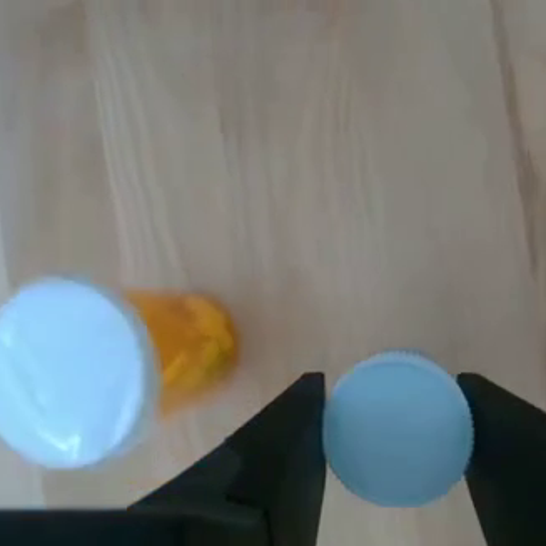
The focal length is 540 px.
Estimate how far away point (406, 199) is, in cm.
17.4
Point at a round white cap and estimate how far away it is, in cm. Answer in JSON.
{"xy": [394, 428], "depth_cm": 8.9}
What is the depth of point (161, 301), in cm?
16.9
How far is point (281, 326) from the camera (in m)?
0.183
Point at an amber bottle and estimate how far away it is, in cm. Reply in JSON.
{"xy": [82, 368], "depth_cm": 12.4}
